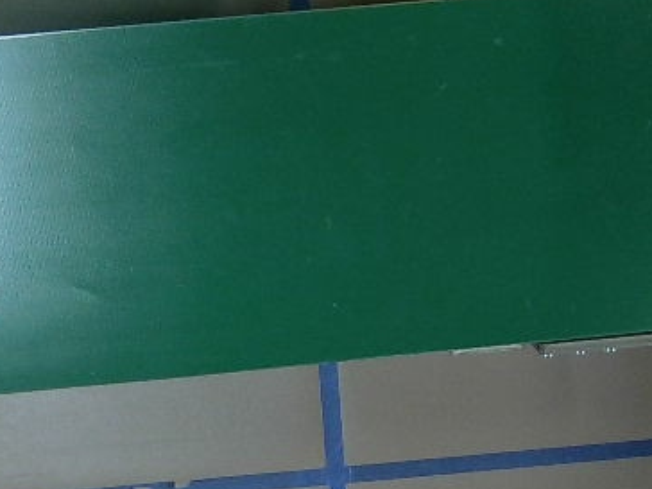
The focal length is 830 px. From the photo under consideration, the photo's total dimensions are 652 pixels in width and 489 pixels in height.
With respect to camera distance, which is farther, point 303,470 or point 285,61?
point 303,470

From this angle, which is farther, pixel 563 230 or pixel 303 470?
pixel 303 470

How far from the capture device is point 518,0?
34.5cm

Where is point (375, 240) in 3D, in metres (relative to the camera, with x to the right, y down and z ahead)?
(0.021, -0.002, 0.361)

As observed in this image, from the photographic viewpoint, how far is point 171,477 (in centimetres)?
45.1

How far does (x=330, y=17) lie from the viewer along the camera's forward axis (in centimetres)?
34.5

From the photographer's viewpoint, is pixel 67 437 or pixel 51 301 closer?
pixel 51 301

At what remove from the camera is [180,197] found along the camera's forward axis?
35.7 centimetres

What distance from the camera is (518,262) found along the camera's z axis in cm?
36.3

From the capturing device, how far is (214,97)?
0.350 meters

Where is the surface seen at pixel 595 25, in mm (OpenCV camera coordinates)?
(112, -91, 347)

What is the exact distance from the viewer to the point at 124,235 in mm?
359

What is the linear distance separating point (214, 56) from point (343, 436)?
215 millimetres

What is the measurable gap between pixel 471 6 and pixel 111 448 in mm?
290

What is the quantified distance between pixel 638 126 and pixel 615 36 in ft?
0.128

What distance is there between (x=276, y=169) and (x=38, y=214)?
0.103m

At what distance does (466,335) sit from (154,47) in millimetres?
181

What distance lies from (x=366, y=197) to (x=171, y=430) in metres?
0.179

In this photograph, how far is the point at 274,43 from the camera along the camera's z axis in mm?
346

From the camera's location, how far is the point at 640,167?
35.8 cm

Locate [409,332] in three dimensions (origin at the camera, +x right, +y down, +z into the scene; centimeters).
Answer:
(3.7, 3.9, 36.7)
